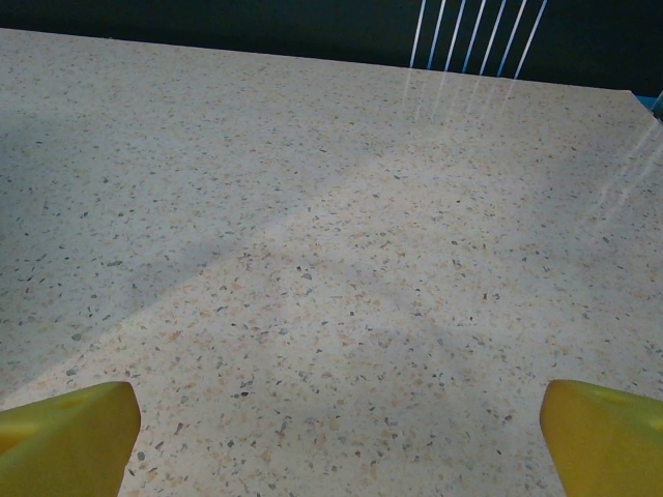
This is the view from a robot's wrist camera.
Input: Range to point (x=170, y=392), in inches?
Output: 6.6 inches
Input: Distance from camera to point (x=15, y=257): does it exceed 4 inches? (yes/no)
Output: yes
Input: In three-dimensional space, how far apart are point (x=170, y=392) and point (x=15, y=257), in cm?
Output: 12.2 centimeters
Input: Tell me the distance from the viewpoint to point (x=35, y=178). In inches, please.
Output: 10.0 inches
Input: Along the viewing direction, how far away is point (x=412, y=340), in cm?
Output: 19.3 centimeters
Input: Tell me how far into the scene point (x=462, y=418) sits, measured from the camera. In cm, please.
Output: 16.8 centimeters
